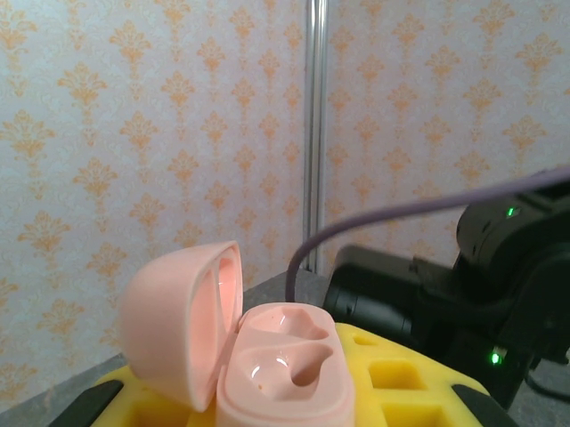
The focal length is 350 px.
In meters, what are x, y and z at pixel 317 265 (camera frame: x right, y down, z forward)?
(0.094, 0.131, 0.893)

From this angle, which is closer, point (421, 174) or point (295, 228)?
point (421, 174)

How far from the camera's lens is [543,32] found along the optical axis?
53.1 cm

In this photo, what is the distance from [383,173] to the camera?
0.745 m

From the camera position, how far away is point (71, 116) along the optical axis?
45.0 cm

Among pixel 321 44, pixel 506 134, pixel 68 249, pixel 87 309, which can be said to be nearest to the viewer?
pixel 68 249

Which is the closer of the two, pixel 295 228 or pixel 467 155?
pixel 467 155

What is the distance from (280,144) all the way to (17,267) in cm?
51.8

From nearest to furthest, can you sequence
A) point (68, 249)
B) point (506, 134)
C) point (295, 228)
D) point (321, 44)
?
point (68, 249) < point (506, 134) < point (321, 44) < point (295, 228)

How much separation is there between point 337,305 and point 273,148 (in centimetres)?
58.2

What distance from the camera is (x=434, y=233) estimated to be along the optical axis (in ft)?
2.298

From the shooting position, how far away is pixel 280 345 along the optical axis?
73mm

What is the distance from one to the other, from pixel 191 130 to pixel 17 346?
392 mm

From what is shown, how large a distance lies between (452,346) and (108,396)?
19.2 centimetres

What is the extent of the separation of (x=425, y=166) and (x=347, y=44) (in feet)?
1.003

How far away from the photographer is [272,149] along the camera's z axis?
0.750 metres

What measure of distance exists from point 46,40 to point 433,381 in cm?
52.5

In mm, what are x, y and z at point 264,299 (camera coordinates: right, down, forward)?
(-32, 176, 724)

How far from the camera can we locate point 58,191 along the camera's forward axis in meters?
0.454

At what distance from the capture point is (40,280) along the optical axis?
1.499 feet

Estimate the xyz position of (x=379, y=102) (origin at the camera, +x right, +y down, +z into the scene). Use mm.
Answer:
(204, -230, 718)

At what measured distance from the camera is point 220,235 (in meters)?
0.683

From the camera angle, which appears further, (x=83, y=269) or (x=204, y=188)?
(x=204, y=188)
